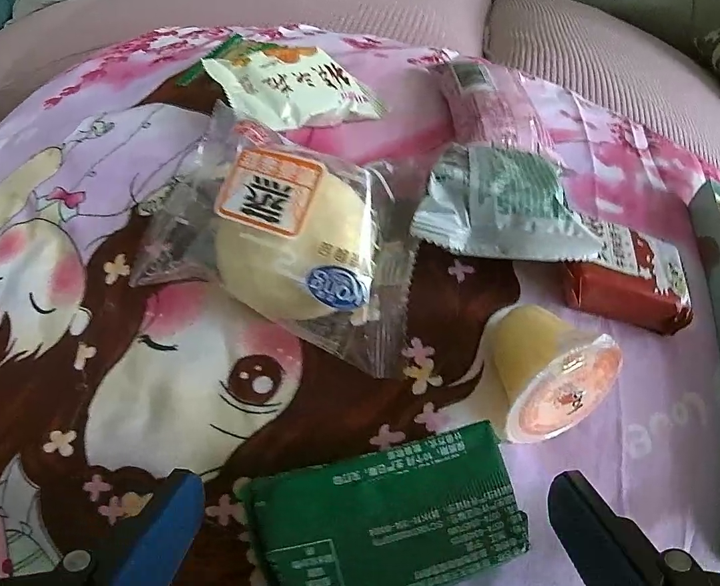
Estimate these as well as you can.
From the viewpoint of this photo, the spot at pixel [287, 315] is 5.2 inches away.
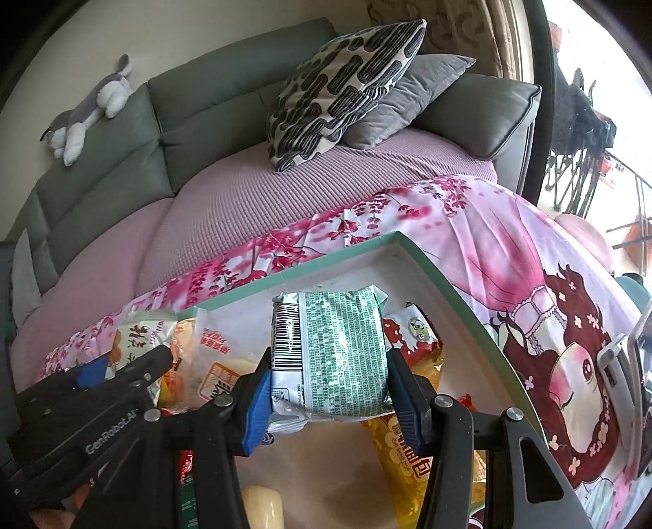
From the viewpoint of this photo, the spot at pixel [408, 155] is 16.0 inches away.
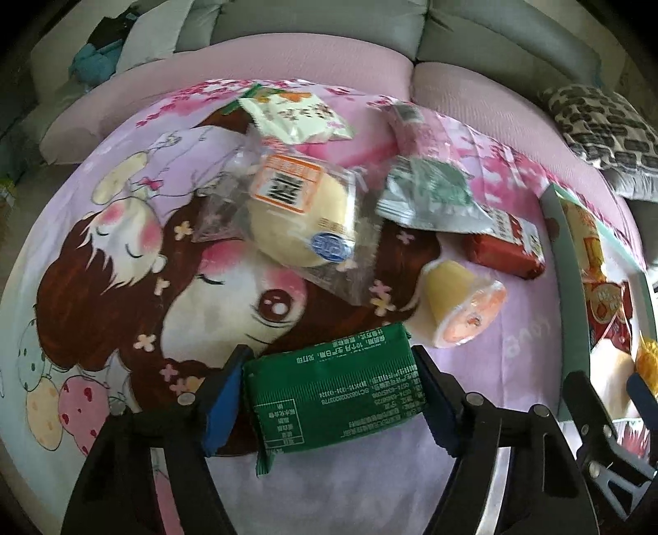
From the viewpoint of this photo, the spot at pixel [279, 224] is 4.7 inches away.
